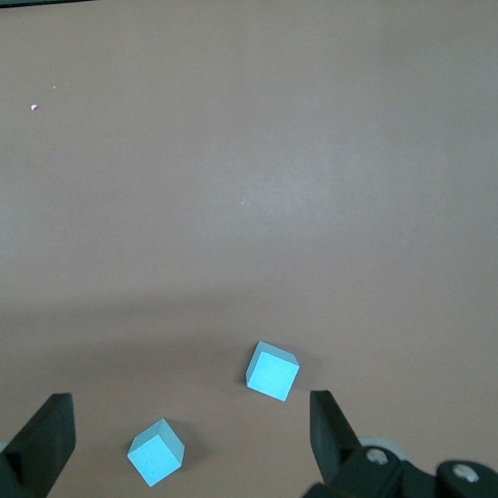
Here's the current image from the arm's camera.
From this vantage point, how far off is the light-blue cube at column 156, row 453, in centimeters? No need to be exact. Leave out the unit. 60
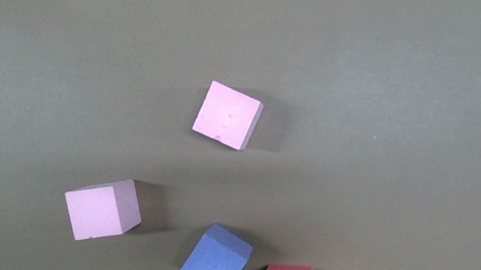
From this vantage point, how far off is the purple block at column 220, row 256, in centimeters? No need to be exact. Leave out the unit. 51
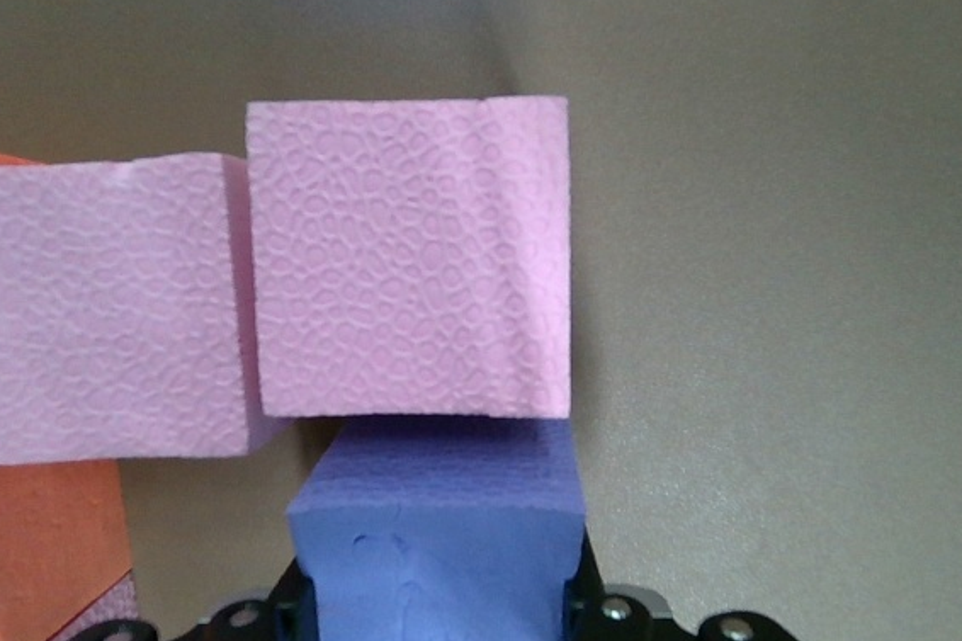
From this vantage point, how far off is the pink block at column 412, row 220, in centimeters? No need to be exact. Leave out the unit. 12
